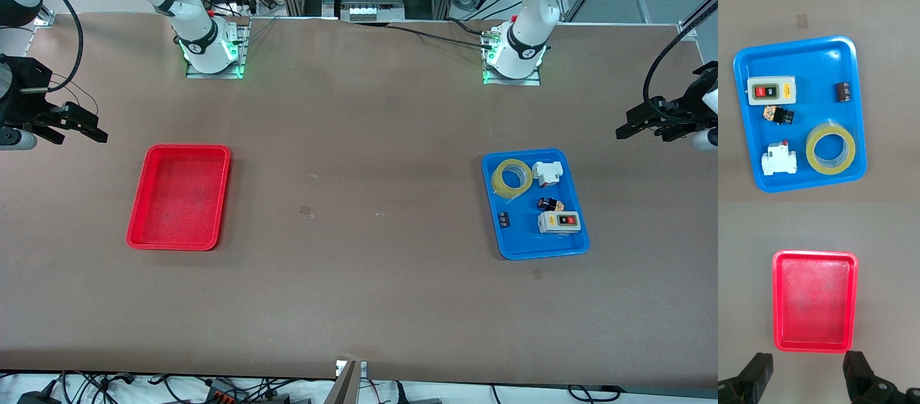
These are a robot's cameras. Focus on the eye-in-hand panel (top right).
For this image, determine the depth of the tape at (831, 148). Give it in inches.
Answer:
Around 24 in.
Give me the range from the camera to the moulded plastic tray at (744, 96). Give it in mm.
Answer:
Estimated at 544 mm.
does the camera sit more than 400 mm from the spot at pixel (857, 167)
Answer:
Yes
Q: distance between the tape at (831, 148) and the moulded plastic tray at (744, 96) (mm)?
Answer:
Estimated: 238 mm.
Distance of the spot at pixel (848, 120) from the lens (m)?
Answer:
About 0.60 m from the camera.
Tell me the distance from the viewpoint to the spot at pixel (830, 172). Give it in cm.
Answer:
About 57 cm from the camera.
